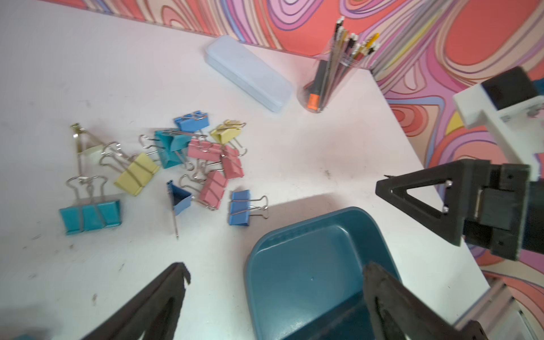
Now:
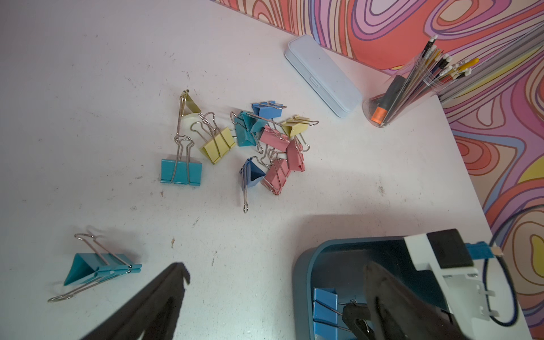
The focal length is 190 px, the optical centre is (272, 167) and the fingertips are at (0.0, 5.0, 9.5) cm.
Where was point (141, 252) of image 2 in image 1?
[52, 324]
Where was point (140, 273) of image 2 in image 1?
out of view
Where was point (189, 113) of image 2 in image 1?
[91, 147]
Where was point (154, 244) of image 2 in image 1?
[69, 309]
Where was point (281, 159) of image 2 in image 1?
[214, 171]
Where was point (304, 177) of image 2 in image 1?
[245, 182]
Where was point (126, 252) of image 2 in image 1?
[31, 331]
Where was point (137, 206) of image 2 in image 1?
[38, 271]
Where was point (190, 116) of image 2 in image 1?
[95, 150]
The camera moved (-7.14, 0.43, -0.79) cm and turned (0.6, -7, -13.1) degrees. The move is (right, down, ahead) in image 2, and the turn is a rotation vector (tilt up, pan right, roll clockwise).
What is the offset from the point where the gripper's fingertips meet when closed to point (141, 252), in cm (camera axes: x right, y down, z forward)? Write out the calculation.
Same point in image 1: (52, 324)
Lens distortion: small
With the camera's turn undone = (52, 324) rotated by (-0.6, 7, 13.1) degrees = (74, 262)
Shift in x = 74 - 141 = -67 px
Pixels from centre = 74 - 272 = -198 px
Depth = (focal length · move right - pixels from centre · move ahead) / shift = (190 · (-7.14) - (-198) · (-0.79)) / (-67) = (-1356.6 - 156.42) / (-67) = -1513.02 / (-67) = 22.6 cm
Right of the camera ≈ -15.6 cm
Down from the camera ≈ 9.6 cm
Offset = (right, down, depth) - fingertips = (-15.6, 9.6, 22.6) - (0.0, 5.0, 9.5) = (-15.6, 4.6, 13.1) cm
If I closed now, would that point be between the fingertips? no
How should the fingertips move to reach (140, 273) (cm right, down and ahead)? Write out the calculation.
Same point in image 1: out of view, so can't triangulate
Estimated depth ≈ 22.3 cm
Right of the camera ≈ -15.6 cm
Down from the camera ≈ 11.7 cm
Offset = (right, down, depth) - fingertips = (-15.6, 11.7, 22.3) - (0.0, 5.0, 9.5) = (-15.6, 6.7, 12.8) cm
If I closed now, would that point be between the fingertips? no
